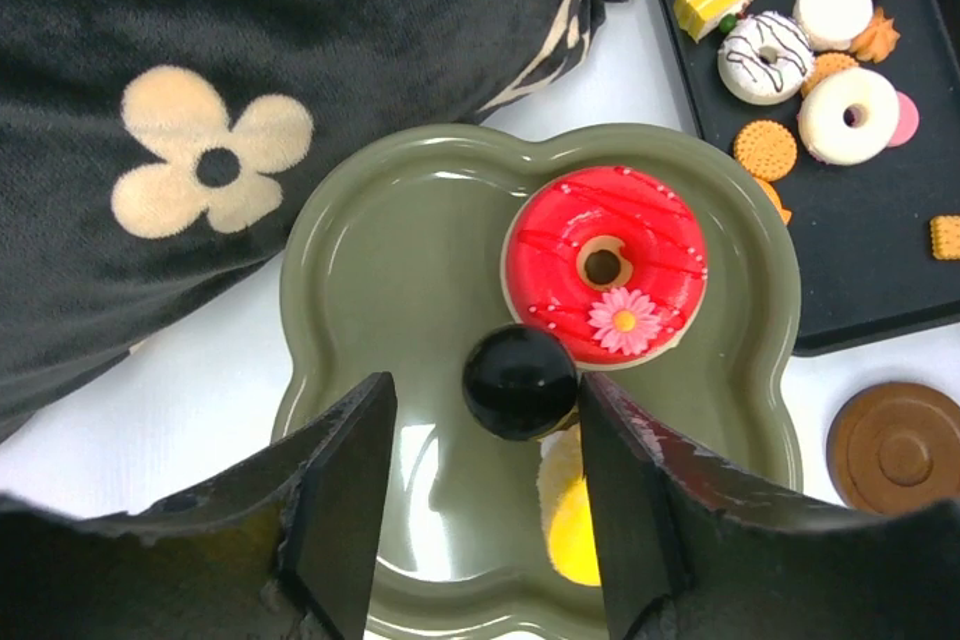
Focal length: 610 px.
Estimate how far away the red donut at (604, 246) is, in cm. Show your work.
True span ≈ 6.4 cm
Edges: (526, 205), (688, 324)
Apparent span = √((688 - 526)² + (324 - 205)²) = 201 px
Depth = focal length × true span / apparent span = 610 × 6.4 / 201 = 19.4 cm
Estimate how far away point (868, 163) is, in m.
0.470
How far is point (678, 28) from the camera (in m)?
0.462
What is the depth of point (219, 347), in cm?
46.2
